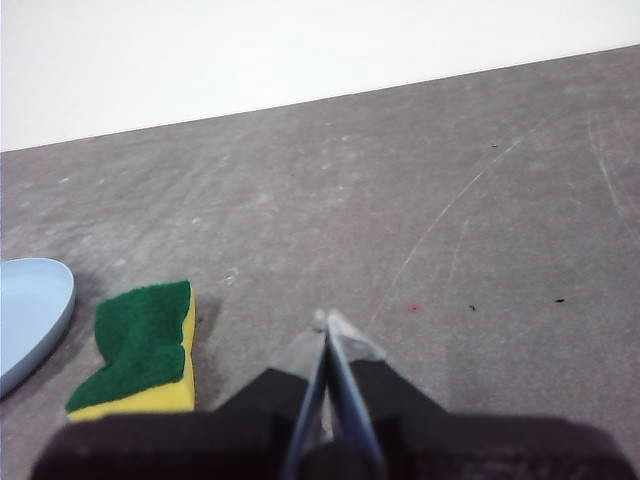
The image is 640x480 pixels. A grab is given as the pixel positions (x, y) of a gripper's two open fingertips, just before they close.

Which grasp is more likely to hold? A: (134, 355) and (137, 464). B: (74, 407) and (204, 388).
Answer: B

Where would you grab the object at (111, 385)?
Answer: [[88, 372], [208, 344]]

